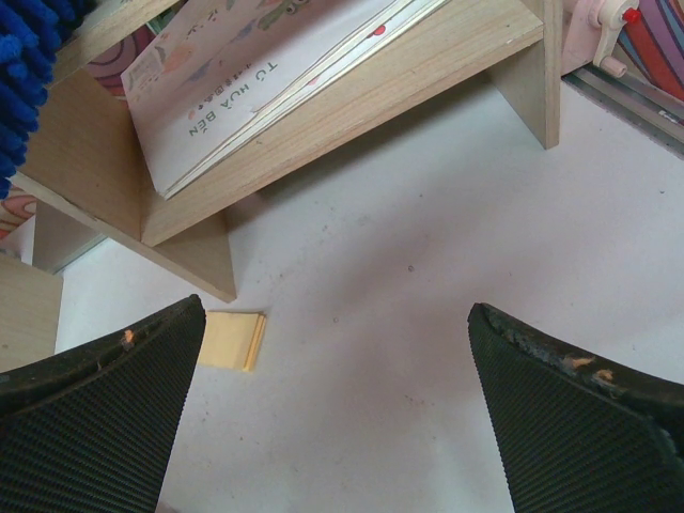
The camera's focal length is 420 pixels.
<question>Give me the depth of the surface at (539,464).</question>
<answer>99mm.</answer>
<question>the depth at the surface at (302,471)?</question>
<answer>319mm.</answer>
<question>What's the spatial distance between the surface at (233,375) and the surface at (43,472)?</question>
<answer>320mm.</answer>
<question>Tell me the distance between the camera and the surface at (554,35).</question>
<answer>260mm.</answer>
